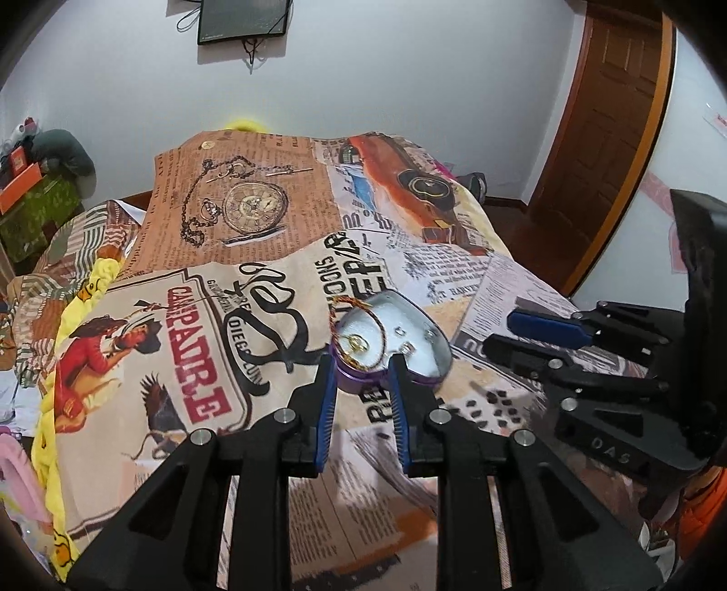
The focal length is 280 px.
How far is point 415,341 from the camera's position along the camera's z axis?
0.776ft

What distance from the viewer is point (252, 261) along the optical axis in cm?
42.4

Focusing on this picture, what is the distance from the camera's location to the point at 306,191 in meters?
0.51

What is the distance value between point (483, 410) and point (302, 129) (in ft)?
4.67

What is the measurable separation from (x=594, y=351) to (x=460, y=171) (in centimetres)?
170.1

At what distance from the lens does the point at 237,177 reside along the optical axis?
49.5 cm

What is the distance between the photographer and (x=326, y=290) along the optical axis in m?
0.28

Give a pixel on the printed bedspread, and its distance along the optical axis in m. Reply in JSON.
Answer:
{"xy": [255, 218], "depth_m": 0.478}

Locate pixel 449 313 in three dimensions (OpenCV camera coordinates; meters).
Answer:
(0.093, 0.022, 0.295)

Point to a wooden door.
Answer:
(609, 113)

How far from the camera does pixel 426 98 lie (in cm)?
123.1

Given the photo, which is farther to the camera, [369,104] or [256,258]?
[369,104]

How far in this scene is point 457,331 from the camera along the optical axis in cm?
28.1

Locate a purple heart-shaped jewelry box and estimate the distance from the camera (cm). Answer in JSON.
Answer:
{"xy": [419, 356], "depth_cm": 22.4}

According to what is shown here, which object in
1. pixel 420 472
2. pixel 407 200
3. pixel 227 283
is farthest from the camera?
pixel 407 200

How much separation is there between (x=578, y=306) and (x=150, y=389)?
1.51 m

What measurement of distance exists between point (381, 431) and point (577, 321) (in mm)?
155

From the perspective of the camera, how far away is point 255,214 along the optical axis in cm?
48.3

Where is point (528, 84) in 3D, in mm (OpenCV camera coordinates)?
(1088, -1383, 1213)
